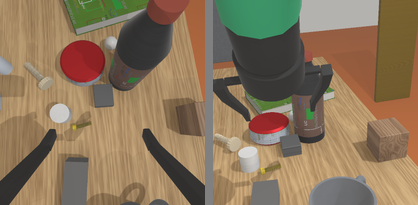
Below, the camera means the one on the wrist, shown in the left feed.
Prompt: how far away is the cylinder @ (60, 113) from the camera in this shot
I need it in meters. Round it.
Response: 0.23

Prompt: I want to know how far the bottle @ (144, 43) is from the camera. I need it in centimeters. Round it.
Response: 14

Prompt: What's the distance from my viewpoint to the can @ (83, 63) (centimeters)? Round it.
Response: 25

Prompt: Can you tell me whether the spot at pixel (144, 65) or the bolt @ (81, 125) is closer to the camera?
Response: spot at pixel (144, 65)

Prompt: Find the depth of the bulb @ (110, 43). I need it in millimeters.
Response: 272

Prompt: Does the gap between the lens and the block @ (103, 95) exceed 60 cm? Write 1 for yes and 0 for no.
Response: 0

